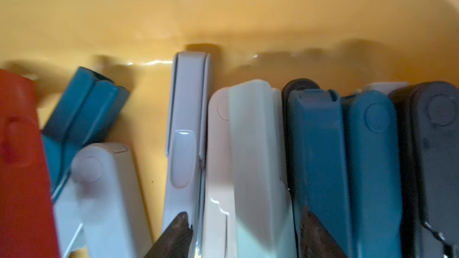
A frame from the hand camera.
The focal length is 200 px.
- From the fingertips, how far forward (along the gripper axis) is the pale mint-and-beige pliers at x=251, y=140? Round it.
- roughly 4 cm
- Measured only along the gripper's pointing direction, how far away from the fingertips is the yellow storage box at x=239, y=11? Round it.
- roughly 8 cm
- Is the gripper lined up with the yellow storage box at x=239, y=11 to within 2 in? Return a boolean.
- false
